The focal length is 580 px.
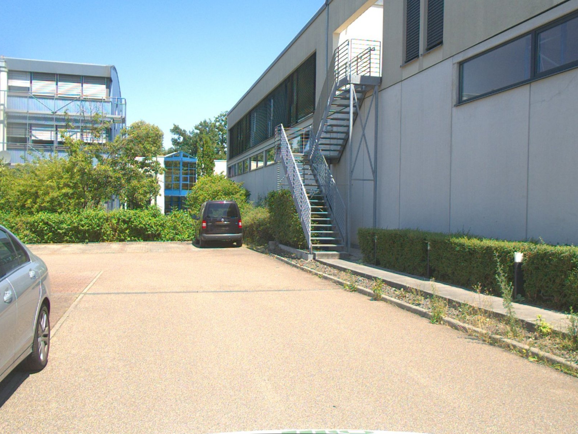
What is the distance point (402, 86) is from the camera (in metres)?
16.4

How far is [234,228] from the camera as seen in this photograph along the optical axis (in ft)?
78.1

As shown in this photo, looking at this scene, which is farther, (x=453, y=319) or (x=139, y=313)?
(x=139, y=313)

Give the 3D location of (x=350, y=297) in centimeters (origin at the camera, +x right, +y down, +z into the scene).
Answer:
(118, 145, 1106)

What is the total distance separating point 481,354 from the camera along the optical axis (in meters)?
6.50

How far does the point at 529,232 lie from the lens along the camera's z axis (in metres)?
10.9

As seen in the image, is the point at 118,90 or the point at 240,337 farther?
the point at 118,90

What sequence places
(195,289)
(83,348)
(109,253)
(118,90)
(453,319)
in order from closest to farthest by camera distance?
(83,348)
(453,319)
(195,289)
(109,253)
(118,90)

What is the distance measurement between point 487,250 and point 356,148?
10494 millimetres

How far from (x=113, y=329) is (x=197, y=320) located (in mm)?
1179

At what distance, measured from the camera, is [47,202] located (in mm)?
26586

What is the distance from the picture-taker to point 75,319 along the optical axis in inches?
337

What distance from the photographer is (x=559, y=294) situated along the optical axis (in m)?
8.40

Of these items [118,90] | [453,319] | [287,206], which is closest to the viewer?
[453,319]

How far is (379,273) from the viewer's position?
12.7 metres

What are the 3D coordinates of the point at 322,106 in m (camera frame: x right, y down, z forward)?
(1.16, -3.61, 19.97)

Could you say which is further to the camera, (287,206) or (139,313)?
(287,206)

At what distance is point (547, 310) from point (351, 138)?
42.9ft

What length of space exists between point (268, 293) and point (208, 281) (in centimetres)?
228

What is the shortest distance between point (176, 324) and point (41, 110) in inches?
1286

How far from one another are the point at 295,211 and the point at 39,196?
45.7 feet

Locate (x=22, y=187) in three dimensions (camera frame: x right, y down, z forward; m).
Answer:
(-12.18, -1.29, 26.84)

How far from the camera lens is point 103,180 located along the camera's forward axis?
2694 centimetres
